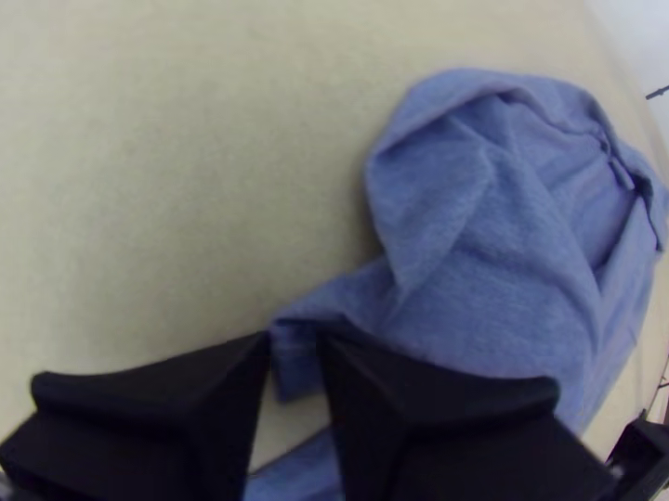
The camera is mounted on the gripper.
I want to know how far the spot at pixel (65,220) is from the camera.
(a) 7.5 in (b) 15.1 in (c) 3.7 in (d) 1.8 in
c
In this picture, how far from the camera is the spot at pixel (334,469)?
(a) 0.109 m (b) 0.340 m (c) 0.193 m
a
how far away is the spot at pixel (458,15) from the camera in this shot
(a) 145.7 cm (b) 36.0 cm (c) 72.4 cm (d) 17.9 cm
d
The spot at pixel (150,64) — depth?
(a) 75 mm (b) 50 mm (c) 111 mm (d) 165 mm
c
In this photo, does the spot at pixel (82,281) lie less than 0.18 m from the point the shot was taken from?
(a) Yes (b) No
a
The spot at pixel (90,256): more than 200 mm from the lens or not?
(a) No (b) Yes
a
